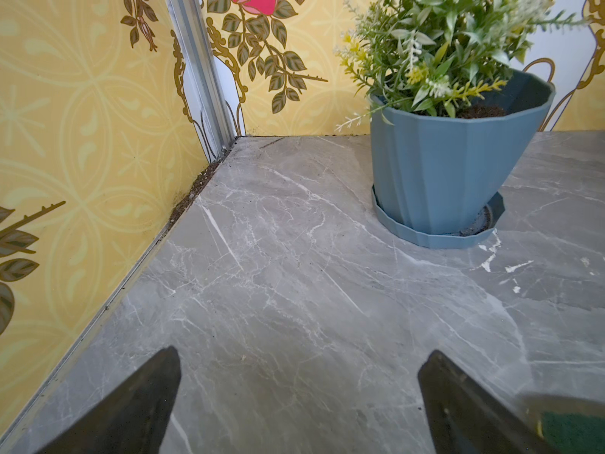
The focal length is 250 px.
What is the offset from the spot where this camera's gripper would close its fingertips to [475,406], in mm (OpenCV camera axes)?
(49, -3, -26)

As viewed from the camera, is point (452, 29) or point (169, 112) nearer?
point (452, 29)

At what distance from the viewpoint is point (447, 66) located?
16.9 cm

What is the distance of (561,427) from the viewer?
0.481ft

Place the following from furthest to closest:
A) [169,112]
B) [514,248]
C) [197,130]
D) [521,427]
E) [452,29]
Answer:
[197,130] > [169,112] > [514,248] > [452,29] > [521,427]

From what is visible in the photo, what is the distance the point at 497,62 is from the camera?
165 mm

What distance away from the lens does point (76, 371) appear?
0.208m

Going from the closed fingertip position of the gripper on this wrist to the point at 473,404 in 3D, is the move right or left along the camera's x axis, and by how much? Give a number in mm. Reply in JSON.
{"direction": "right", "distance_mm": 49}

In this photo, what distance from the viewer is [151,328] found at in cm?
22.9

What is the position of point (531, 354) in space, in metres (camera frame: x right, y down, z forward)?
(0.162, 0.085, 0.187)

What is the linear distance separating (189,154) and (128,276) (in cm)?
21.2

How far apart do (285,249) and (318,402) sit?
13.8cm

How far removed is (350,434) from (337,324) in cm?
6.9

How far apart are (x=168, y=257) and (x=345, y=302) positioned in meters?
0.202

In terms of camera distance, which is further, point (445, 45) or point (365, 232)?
point (365, 232)

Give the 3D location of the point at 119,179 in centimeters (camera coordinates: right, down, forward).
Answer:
(-22.8, -5.6, 30.6)

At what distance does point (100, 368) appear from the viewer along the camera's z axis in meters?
0.208

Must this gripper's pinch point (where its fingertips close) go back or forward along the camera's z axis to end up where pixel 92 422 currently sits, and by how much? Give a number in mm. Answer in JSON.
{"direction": "back", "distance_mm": 36}

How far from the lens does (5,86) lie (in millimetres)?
201

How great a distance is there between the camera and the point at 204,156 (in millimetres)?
477

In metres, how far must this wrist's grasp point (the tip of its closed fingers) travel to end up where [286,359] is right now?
0.114

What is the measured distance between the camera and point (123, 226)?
0.316 m

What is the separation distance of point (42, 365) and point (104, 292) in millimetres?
78

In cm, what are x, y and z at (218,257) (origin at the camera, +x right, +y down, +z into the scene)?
(-9.3, 3.1, 27.9)

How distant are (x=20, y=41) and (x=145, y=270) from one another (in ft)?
0.715

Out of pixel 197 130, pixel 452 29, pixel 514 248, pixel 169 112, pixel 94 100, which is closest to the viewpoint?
pixel 452 29
